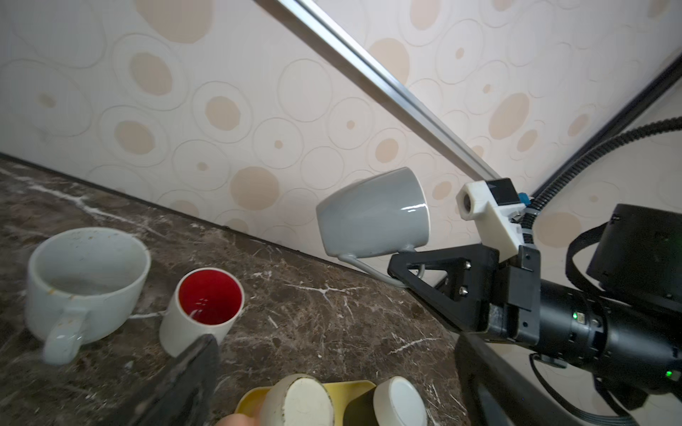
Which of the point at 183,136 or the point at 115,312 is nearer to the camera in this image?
the point at 115,312

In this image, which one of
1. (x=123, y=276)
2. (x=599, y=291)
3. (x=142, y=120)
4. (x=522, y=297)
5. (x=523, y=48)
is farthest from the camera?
(x=523, y=48)

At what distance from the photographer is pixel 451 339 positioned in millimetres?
763

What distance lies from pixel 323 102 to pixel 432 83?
0.23 metres

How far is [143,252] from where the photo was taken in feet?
0.94

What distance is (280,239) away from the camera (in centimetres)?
63.5

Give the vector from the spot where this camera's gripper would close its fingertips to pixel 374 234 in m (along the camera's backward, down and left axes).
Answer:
(-0.128, -0.033, -0.034)

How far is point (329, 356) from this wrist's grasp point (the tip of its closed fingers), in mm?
407

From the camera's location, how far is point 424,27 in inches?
17.32

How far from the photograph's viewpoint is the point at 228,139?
1.545 feet

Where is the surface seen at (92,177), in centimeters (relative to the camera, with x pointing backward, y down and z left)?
(-44.1, -6.2, 45.6)

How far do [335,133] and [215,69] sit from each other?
241mm

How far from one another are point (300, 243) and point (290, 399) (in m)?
0.42

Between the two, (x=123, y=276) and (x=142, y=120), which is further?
(x=142, y=120)

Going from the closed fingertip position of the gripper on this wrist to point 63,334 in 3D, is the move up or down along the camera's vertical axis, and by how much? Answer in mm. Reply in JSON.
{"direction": "down", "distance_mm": 46}

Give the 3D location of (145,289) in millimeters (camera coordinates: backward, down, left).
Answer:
(-348, 104, 283)

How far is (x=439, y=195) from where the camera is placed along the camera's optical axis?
0.69 metres

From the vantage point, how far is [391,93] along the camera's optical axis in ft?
1.51

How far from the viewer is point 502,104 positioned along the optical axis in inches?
22.25

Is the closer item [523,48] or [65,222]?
[65,222]

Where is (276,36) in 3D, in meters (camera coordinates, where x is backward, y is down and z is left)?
(-0.399, -0.278, 0.103)

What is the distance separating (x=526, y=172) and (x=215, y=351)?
880 millimetres

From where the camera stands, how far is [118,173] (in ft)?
1.48

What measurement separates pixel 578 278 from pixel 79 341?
46.1 cm

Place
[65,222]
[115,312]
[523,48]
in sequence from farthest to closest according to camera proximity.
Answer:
[523,48] > [65,222] > [115,312]

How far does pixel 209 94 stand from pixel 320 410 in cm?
48.2

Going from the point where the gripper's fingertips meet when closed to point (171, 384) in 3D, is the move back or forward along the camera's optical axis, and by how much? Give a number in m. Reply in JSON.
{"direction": "back", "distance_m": 0.025}
